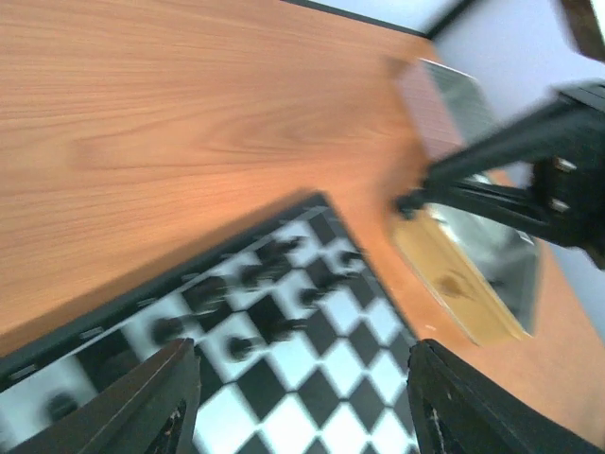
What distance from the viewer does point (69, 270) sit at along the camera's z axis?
0.212 meters

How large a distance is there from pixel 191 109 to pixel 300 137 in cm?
11.5

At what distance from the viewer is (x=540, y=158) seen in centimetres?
17.4

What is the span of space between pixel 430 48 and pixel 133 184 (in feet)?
2.226

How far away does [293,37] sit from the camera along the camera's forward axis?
1.480 ft

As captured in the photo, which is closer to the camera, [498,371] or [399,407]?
[399,407]

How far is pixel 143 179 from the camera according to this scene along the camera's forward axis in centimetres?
26.2

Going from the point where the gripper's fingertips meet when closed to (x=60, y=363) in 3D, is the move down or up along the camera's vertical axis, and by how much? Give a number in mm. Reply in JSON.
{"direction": "down", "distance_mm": 32}

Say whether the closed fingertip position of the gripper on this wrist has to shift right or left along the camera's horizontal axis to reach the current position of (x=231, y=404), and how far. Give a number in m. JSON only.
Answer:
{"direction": "left", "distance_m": 0.042}

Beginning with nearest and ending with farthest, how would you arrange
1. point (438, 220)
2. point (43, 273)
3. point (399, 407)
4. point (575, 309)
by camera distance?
point (43, 273), point (399, 407), point (438, 220), point (575, 309)

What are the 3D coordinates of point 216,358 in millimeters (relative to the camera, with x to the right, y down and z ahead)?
(-50, 79, 223)

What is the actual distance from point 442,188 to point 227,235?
0.158 meters

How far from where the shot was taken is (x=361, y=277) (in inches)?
12.83

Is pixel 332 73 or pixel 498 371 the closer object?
pixel 498 371

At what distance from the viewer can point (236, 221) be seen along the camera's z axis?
0.294m

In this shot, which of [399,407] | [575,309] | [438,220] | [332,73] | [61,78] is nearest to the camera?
[61,78]

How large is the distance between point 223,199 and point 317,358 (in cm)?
14.1

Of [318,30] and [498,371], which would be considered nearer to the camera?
[498,371]

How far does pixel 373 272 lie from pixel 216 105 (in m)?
0.208

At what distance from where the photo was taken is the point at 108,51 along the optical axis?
0.288 meters

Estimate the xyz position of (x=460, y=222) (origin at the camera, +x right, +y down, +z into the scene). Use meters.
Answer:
(0.221, -0.007, 0.506)

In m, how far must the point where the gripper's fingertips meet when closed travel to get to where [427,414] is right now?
0.031

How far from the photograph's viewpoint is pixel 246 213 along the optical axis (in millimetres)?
302

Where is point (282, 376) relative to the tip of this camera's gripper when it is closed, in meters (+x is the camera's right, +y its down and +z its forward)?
(-0.013, 0.063, 0.148)

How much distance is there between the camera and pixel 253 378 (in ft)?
0.759

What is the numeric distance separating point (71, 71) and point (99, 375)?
0.212 meters

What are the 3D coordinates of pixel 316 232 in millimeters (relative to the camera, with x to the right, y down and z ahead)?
(14, 4, 316)
